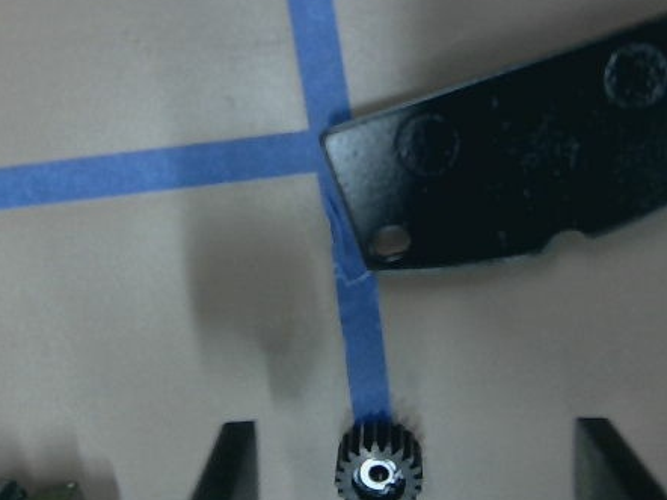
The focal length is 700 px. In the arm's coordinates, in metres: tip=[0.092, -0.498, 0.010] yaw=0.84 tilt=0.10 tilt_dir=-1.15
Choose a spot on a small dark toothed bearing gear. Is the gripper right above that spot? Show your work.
Small dark toothed bearing gear: at (379, 455)
Spot straight below the gripper: (410, 409)
Error right in the image: about -0.008 m
Error up in the image: about -0.007 m
Image right, in the arm's axes = (cos(yaw), sin(yaw)) = (cos(0.84), sin(0.84)) = (0.667, 0.745)
Image up, in the arm's axes = (-sin(yaw), cos(yaw)) = (-0.745, 0.667)
Move = error right * image right + error up * image up = -0.008 * (0.667, 0.745) + (-0.007) * (-0.745, 0.667) = (0.000, -0.011) m
Target = tip + move = (0.092, -0.498) + (0.000, -0.011) = (0.092, -0.509) m
Length of the move = sqrt(0.000^2 + (-0.011)^2) = 0.011 m
Lined up (within 0.02 m)? 0.011 < 0.02, so yes
